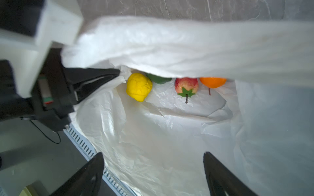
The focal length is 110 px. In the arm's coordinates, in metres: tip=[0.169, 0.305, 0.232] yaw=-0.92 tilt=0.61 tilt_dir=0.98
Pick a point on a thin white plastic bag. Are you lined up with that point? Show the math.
Thin white plastic bag: pixel (170, 135)
Going straight down, the gripper lands at: (171, 125)
Gap right in the picture ≈ -0.004 m
Gap up in the picture ≈ -0.027 m
Picture right, in the arm's axes = (cos(yaw), sin(yaw)) = (cos(-0.92), sin(-0.92)) = (0.606, -0.796)
Picture up, in the arm's axes = (-sin(yaw), cos(yaw)) = (0.796, 0.606)
Move = gap right × picture right + gap up × picture up = -0.004 × (0.606, -0.796) + (-0.027) × (0.796, 0.606) = (-0.024, -0.013) m
New position = tip + move = (0.169, 0.305) + (-0.024, -0.013) = (0.145, 0.292) m
Distance to move = √((-0.024)² + (-0.013)²) = 0.027 m
Lined up (within 0.02 m)? 0.027 ≥ 0.02, so no
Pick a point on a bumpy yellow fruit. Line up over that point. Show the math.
Bumpy yellow fruit: pixel (139, 89)
Going straight down, the gripper lands at: (171, 125)
Gap right in the picture ≈ -0.077 m
Gap up in the picture ≈ 0.087 m
Picture right, in the arm's axes = (cos(yaw), sin(yaw)) = (cos(-0.92), sin(-0.92)) = (0.606, -0.796)
Picture up, in the arm's axes = (-sin(yaw), cos(yaw)) = (0.796, 0.606)
Move = gap right × picture right + gap up × picture up = -0.077 × (0.606, -0.796) + 0.087 × (0.796, 0.606) = (0.023, 0.114) m
New position = tip + move = (0.169, 0.305) + (0.023, 0.114) = (0.192, 0.419) m
Distance to move = √(0.023² + 0.114²) = 0.116 m
Lined up already (within 0.02 m)? 0.116 ≥ 0.02, so no
